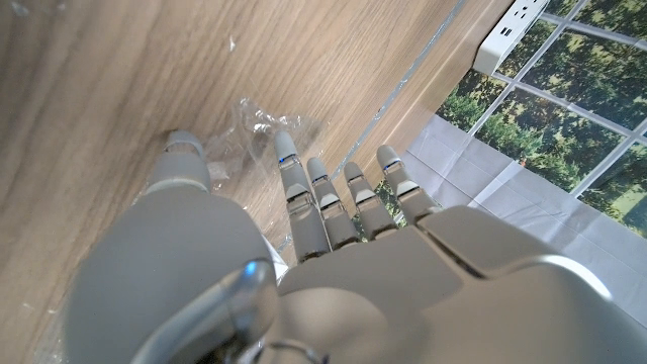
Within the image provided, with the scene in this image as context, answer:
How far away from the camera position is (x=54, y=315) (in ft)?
0.486

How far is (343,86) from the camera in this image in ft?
0.717

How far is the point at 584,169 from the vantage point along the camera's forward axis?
0.405 meters

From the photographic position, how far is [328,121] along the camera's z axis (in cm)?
23.8

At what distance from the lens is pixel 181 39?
0.352 ft

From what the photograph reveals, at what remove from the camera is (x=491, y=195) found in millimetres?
464

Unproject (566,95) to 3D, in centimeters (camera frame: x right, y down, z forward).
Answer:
(47.3, -16.1, 42.8)

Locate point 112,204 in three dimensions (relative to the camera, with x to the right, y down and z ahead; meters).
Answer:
(-0.120, 0.009, 0.131)

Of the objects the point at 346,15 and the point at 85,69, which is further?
the point at 346,15

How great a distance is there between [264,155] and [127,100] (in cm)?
10.1

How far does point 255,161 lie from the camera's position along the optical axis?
0.194m

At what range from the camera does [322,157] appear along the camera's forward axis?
0.897 feet

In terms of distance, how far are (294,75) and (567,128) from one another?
550 mm

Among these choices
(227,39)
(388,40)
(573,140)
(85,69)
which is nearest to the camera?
(85,69)

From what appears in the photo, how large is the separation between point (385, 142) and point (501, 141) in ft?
0.877

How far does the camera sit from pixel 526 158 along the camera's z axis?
0.446m

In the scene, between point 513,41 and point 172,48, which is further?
point 513,41

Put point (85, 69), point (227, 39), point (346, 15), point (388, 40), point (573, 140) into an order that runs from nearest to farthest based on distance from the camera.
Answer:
point (85, 69), point (227, 39), point (346, 15), point (388, 40), point (573, 140)

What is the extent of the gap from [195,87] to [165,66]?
0.056ft

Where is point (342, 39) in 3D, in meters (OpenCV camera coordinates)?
(0.019, -0.109, 0.180)

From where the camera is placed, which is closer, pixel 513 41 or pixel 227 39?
pixel 227 39

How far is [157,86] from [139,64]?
11mm

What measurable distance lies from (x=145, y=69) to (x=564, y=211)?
61.7cm
